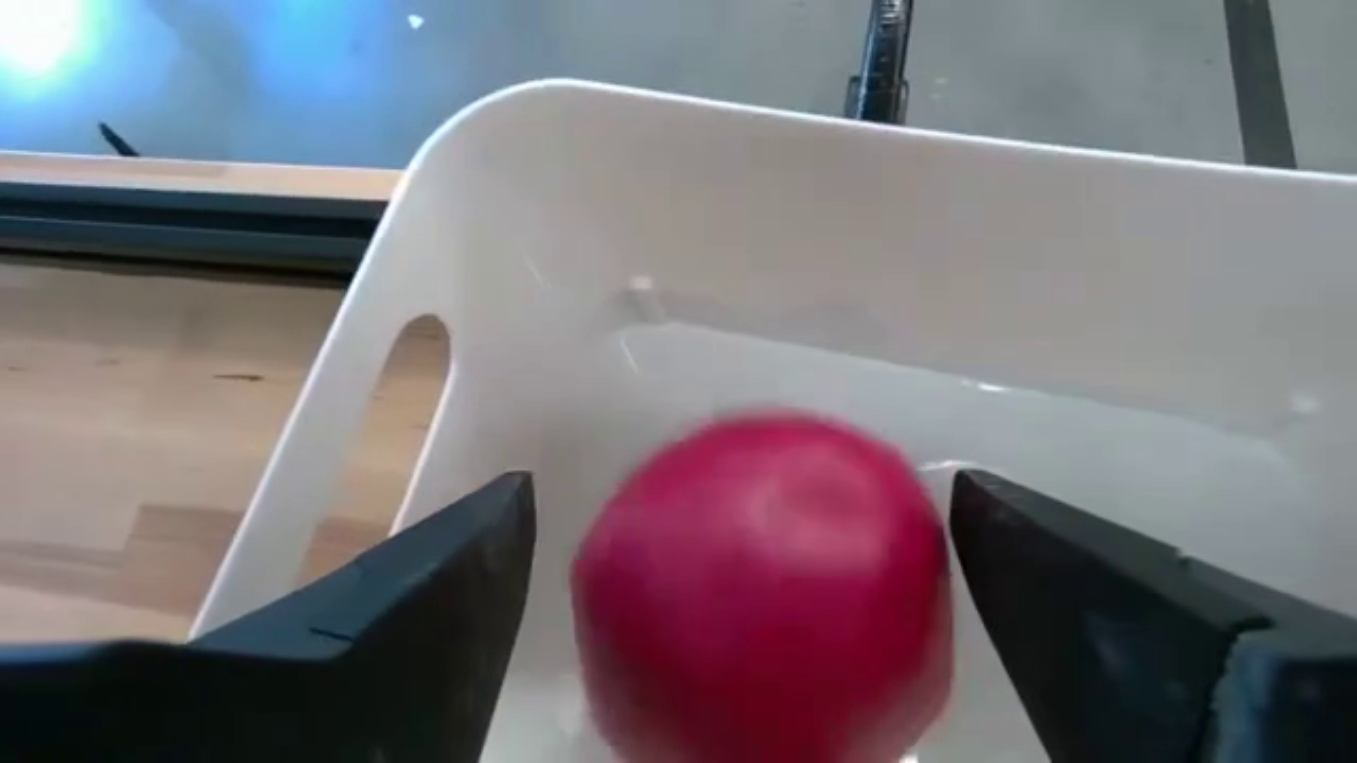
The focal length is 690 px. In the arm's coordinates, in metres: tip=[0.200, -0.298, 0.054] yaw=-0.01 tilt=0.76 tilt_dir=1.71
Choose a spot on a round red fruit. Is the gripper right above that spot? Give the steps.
Round red fruit: at (766, 583)
Spot straight below the gripper: (757, 500)
Error right in the picture ~ 0.001 m
Error up in the picture ~ -0.014 m
Picture right, in the arm's axes = (cos(yaw), sin(yaw)) = (cos(-0.01), sin(-0.01)) = (1.000, -0.010)
Picture up, in the arm's axes = (-sin(yaw), cos(yaw)) = (0.010, 1.000)
Move = error right * picture right + error up * picture up = 0.001 * (1.000, -0.010) + (-0.014) * (0.010, 1.000) = (0.001, -0.014) m
New position = tip + move = (0.200, -0.298) + (0.001, -0.014) = (0.201, -0.312) m
Distance to move = sqrt(0.001**2 + (-0.014)**2) = 0.014 m
Lined up (within 0.02 m)? 0.014 < 0.02, so yes
